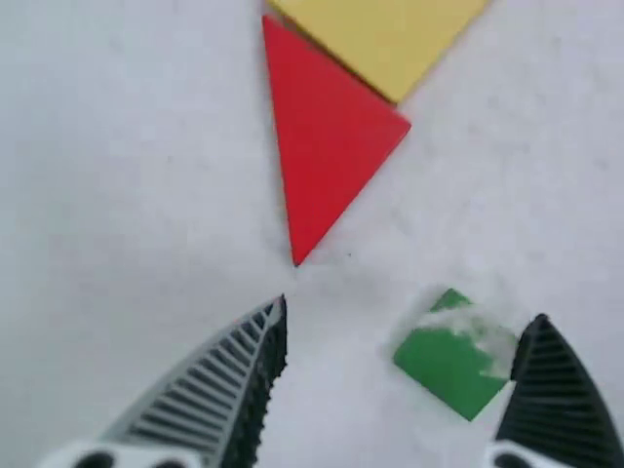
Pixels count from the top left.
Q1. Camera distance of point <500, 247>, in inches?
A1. Looks like 6.2in.

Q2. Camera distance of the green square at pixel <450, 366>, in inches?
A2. Looks like 6.0in.

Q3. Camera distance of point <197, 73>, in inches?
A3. Looks like 6.7in.

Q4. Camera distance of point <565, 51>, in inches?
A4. Looks like 6.0in.

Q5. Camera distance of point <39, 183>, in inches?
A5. Looks like 7.3in.

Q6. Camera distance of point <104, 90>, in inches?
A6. Looks like 7.0in.

